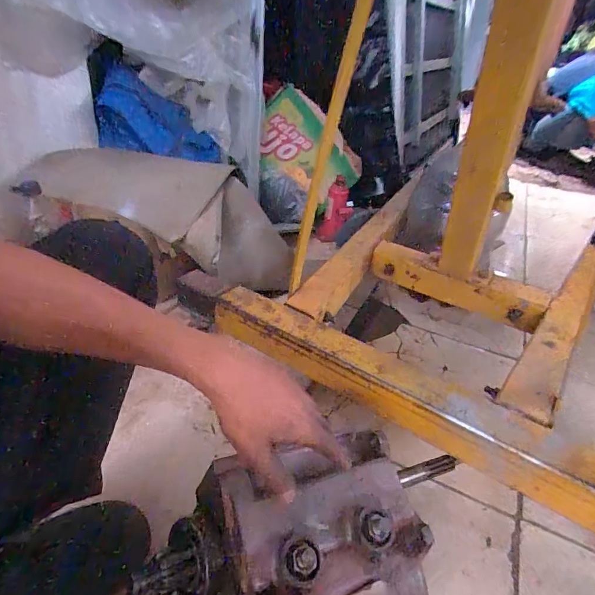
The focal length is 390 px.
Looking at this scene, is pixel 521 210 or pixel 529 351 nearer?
pixel 529 351

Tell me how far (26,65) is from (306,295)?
84.7 cm

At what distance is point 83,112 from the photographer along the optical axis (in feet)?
3.398

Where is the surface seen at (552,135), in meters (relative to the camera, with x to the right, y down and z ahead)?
(1.437, -0.915, 2.194)

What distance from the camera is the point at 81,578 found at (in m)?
0.495

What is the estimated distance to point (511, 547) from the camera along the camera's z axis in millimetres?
567

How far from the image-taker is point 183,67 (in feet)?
3.468

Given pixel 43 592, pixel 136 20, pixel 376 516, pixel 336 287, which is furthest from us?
pixel 136 20

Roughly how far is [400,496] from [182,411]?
435 millimetres

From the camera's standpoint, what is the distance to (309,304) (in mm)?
856

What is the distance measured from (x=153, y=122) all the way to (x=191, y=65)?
192mm

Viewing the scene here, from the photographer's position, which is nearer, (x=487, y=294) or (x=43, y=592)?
(x=43, y=592)

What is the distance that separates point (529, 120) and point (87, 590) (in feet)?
8.866

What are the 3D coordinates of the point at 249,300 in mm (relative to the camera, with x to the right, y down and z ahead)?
(-92, 7, 757)

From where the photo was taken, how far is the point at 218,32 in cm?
98.3

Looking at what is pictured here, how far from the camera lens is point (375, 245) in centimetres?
100.2

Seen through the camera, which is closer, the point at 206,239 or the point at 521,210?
the point at 206,239

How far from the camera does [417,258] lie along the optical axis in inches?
37.24

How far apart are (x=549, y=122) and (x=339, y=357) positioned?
2321mm

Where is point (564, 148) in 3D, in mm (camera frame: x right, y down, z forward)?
(1515, -843, 2204)

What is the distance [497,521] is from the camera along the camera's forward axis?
1.948ft

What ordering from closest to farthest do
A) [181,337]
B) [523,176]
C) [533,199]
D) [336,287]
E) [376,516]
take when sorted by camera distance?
1. [181,337]
2. [376,516]
3. [336,287]
4. [533,199]
5. [523,176]

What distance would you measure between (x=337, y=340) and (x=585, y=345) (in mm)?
691
